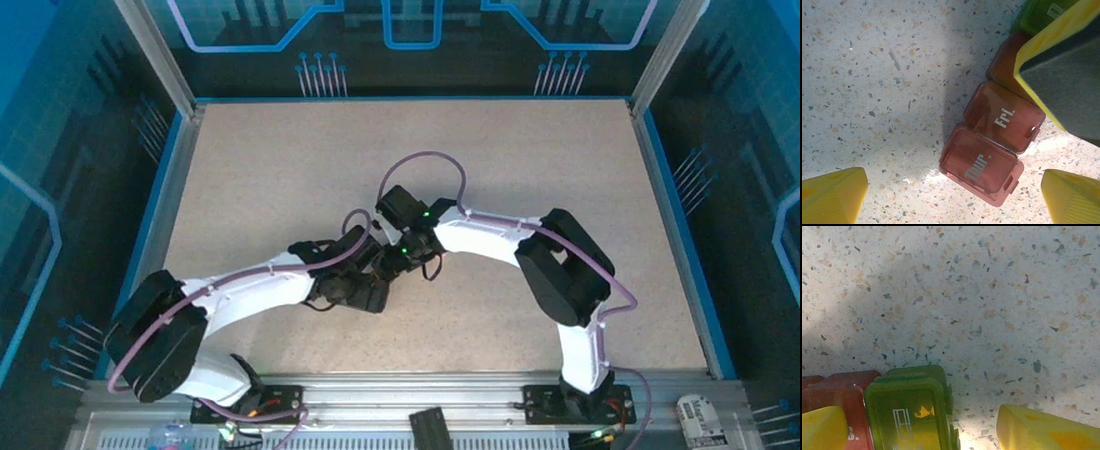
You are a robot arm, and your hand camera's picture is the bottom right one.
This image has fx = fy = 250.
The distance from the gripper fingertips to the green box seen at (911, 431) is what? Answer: 0.9 cm
